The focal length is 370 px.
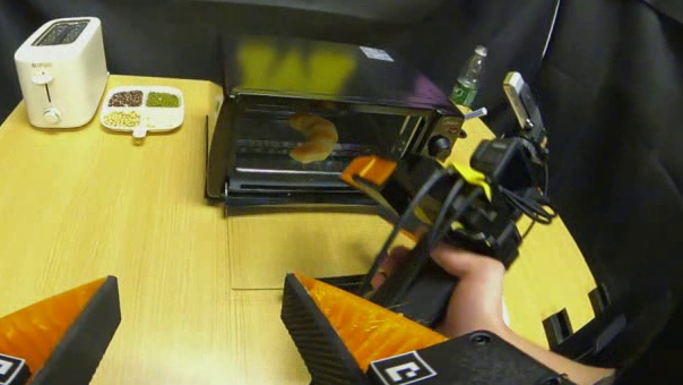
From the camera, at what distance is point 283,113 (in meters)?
0.454

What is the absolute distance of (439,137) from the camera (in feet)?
1.571

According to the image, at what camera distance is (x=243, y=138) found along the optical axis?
470 millimetres

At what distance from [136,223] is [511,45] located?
45.44 inches

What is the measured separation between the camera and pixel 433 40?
897 mm

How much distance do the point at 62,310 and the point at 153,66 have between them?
0.772 meters

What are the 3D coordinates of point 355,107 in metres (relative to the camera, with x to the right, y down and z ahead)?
(0.019, -0.107, 0.399)

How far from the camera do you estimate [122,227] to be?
0.385m

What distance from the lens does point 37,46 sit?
35.3 centimetres

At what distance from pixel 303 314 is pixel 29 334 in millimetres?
96

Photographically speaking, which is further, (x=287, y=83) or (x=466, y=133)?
(x=466, y=133)

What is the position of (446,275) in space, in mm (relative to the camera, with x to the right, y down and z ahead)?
(85, 74, 269)

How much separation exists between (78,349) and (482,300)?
0.779 feet

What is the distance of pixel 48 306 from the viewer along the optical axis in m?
0.091

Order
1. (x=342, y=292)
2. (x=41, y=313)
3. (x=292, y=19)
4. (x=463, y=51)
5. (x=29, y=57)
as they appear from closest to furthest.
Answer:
(x=41, y=313), (x=342, y=292), (x=29, y=57), (x=292, y=19), (x=463, y=51)

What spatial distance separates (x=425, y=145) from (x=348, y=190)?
0.130 metres

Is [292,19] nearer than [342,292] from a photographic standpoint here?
No

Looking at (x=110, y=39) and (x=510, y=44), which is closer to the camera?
(x=110, y=39)

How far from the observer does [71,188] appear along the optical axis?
387 mm

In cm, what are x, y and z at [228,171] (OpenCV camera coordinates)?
(-14.1, -2.9, 43.7)

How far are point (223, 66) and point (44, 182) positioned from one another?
12.41 inches

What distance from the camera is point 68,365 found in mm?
73

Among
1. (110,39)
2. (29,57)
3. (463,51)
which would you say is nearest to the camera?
(29,57)
